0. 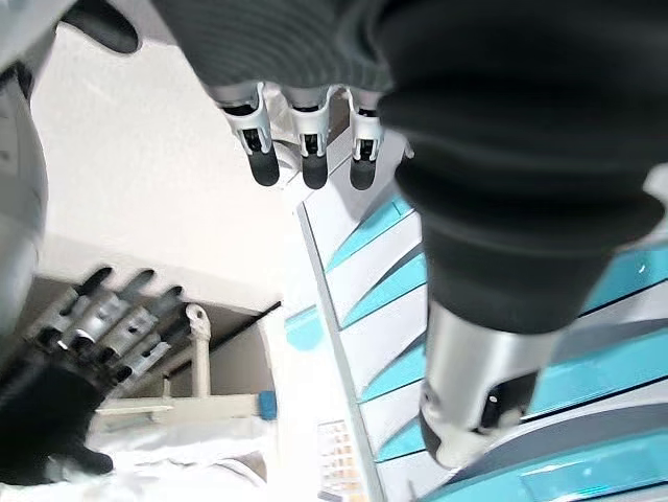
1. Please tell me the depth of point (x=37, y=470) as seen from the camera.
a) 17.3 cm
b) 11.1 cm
a)
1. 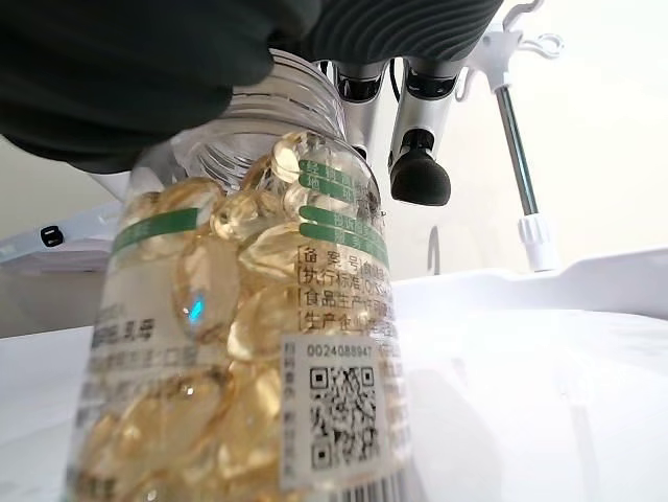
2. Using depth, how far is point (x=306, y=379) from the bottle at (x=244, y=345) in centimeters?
1.8 cm
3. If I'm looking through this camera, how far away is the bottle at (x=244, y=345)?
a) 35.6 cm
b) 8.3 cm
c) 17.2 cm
b)
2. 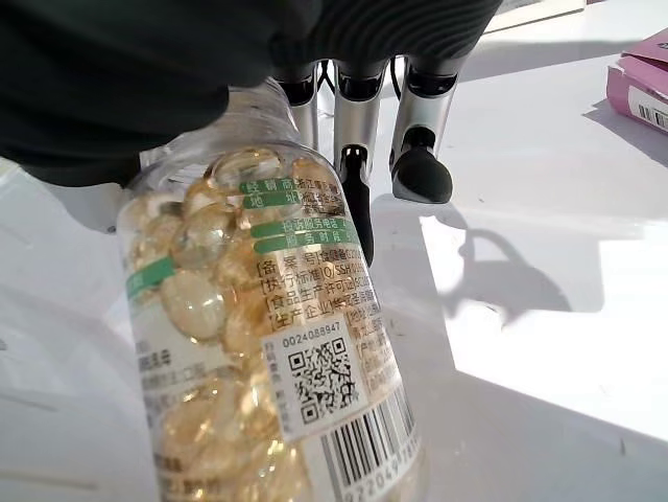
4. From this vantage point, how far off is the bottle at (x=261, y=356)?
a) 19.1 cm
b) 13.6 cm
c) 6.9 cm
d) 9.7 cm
c)
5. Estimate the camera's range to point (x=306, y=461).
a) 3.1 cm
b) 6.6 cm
b)
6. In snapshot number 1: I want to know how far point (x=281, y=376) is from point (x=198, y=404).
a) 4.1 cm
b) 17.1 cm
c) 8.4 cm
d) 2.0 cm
d)
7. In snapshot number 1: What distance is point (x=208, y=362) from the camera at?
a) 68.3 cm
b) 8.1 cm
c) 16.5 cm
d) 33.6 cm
b)
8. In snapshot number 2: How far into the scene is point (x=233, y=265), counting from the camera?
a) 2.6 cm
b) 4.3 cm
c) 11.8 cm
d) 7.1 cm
d)
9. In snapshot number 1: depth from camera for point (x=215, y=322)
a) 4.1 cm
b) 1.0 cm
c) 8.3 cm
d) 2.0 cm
c)
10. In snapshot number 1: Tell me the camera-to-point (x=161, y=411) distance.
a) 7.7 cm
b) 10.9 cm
a)
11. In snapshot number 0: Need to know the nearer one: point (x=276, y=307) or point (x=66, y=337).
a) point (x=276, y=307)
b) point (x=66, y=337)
b)
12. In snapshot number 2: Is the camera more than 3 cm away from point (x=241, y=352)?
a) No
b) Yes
b)
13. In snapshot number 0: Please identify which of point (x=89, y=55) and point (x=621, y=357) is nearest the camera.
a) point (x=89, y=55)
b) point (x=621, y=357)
b)
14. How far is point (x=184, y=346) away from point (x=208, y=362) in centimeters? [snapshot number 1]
0.8 cm
